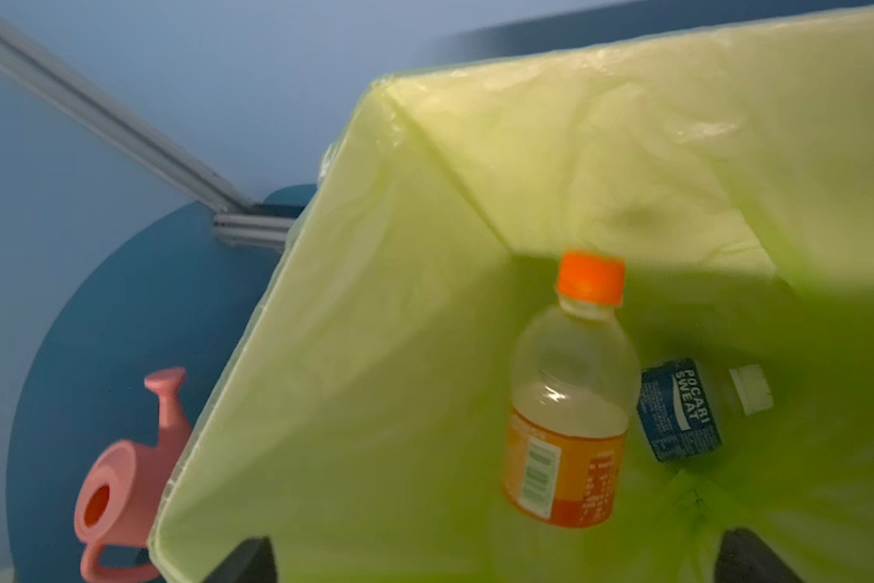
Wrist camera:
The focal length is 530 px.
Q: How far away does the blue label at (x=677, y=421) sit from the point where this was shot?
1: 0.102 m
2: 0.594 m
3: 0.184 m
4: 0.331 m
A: 4
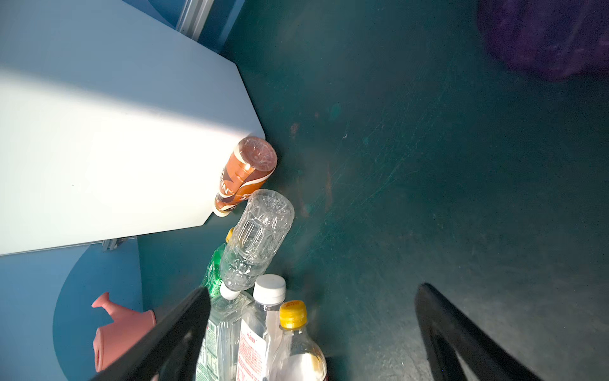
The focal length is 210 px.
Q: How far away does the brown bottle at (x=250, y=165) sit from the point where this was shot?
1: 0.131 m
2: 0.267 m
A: 2
